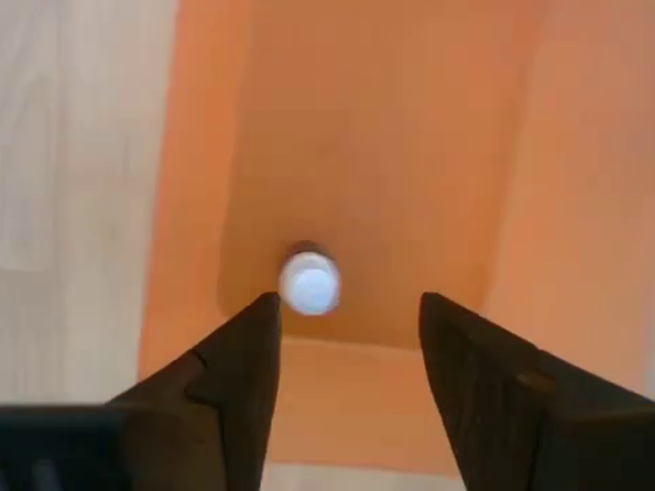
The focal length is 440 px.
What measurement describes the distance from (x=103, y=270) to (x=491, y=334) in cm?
13.9

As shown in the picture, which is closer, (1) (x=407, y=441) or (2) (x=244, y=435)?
(2) (x=244, y=435)

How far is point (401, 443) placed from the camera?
185 millimetres

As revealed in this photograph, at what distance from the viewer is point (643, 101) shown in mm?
174

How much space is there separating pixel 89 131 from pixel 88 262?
1.86 inches

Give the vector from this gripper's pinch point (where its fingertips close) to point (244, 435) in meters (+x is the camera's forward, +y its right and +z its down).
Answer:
(-0.040, -0.021, 0.011)

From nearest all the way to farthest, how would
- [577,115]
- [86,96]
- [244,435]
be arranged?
[244,435] < [86,96] < [577,115]

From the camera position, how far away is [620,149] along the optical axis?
0.176 meters

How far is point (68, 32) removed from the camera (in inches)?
5.83

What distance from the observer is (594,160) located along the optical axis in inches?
6.92

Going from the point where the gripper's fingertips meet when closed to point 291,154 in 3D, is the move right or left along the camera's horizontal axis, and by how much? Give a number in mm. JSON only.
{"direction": "left", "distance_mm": 21}

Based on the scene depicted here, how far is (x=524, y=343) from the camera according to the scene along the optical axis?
7.8 cm

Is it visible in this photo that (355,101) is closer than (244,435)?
No

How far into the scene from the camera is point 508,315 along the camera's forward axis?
18.2 centimetres

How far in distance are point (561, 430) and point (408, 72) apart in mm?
137

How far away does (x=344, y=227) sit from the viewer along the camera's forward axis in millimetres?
169

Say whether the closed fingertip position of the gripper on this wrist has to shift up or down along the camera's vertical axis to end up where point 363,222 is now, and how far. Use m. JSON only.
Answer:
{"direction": "up", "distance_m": 0.027}

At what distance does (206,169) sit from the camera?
16.0 centimetres

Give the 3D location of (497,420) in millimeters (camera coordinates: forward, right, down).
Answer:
(72, 27, 28)

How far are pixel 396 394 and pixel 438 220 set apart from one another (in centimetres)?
7.3

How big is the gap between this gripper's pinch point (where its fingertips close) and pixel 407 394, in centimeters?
8.8

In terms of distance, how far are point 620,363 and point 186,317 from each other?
182mm

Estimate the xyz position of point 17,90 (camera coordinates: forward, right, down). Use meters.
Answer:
(0.149, -0.108, -0.054)

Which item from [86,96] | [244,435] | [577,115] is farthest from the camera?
[577,115]

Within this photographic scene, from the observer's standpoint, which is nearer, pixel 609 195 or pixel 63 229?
pixel 63 229

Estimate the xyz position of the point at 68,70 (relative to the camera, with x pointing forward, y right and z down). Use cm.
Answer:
(15.0, -9.0, -6.1)

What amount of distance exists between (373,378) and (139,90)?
0.140 m
